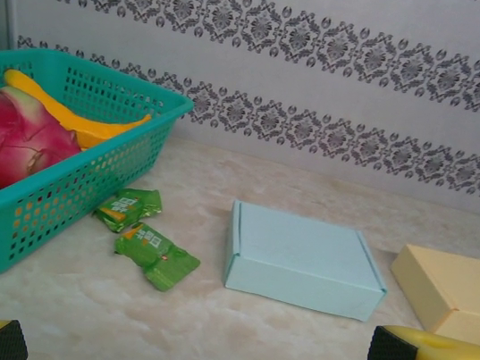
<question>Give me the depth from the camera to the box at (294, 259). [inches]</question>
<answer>In camera coordinates, the box at (294, 259) has a depth of 13.5 inches.</answer>
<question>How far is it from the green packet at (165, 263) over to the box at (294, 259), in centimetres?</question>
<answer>The direct distance between the green packet at (165, 263) and the box at (294, 259) works out to 12.6 centimetres.</answer>
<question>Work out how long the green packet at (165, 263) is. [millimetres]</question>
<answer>The physical length of the green packet at (165, 263) comes to roughly 72 millimetres.</answer>
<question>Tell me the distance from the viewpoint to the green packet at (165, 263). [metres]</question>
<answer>From where the picture was taken, the green packet at (165, 263) is about 0.343 metres away.</answer>
